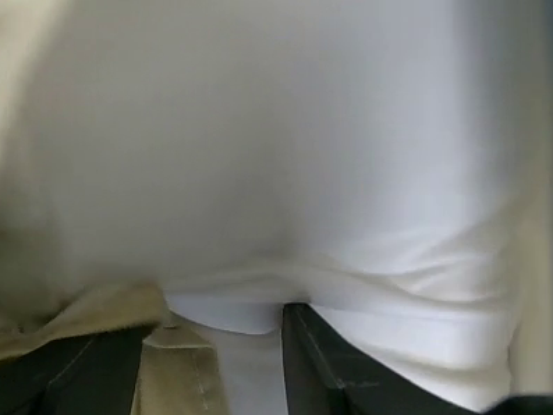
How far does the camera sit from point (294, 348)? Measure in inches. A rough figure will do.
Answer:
5
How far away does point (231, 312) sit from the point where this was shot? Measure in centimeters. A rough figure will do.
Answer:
14
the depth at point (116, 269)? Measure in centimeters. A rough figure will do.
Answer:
13
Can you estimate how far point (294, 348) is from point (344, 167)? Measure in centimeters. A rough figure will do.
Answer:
4
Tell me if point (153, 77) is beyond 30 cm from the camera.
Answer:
no
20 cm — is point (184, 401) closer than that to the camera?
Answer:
yes
